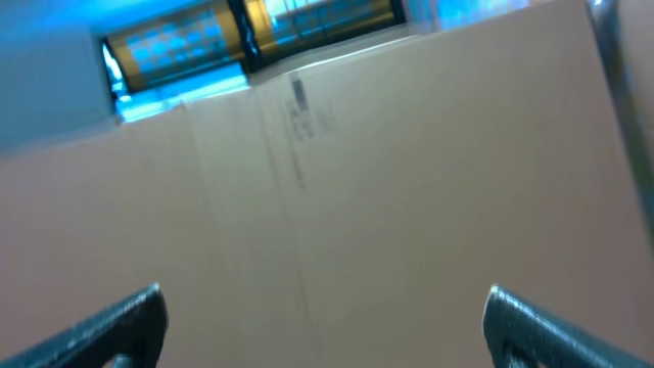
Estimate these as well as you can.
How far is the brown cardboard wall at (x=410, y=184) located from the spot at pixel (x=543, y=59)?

roughly 35.3 centimeters

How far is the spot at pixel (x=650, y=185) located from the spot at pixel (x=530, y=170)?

roughly 25.8 centimeters

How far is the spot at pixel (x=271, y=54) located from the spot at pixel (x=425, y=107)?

roughly 176.9 centimeters

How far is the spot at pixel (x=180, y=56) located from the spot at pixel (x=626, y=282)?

roughly 254.6 centimeters

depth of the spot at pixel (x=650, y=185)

Roughly 66.5 centimeters from the viewpoint.

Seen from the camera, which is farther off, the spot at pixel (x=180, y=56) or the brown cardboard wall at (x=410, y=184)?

That's the spot at pixel (x=180, y=56).

